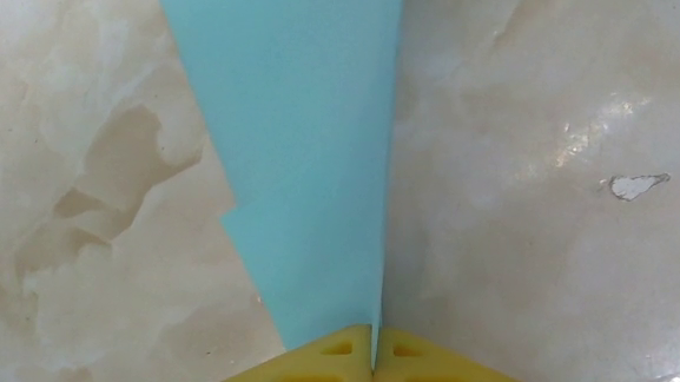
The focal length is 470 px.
**Question:** how much do i slide the jaws over and up or down so they're lined up on the paper at pixel (x=295, y=109)
(in centimeters)
**Answer:** left by 2.0 centimeters and up by 3.7 centimeters

**Question:** Given the gripper's current pointing direction, how far ahead of the fingertips is the paper at pixel (x=295, y=109)? (in centimeters)
**Answer:** 4.4 centimeters

